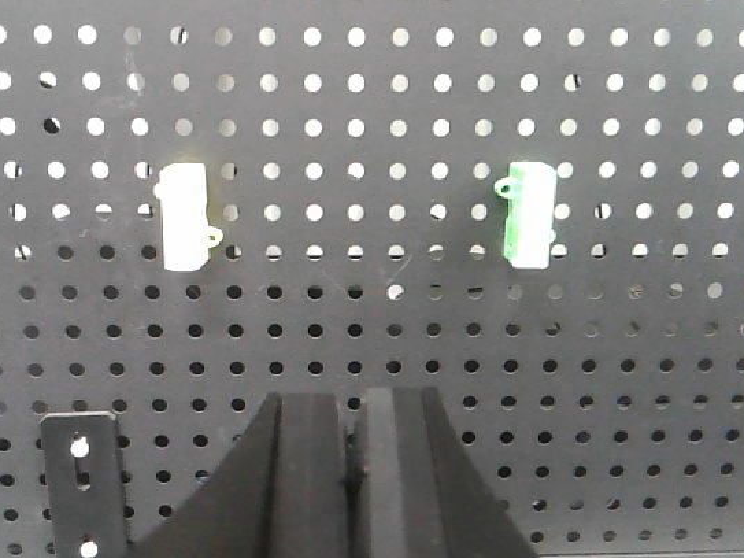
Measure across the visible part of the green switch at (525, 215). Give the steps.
Actual span ≈ 3.9 cm
Endpoints: (525, 162), (525, 268)
Span in pixels = 268 - 162 = 106 px
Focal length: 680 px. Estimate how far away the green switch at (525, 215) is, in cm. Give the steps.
Depth = focal length × actual span / span in pixels = 680 × 3.9 / 106 = 25.0 cm
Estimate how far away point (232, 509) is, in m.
0.079
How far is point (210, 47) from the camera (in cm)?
24.3
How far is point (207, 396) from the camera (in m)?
0.272
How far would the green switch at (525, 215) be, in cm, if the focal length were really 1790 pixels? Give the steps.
Depth = focal length × actual span / span in pixels = 1790 × 3.9 / 106 = 65.9 cm
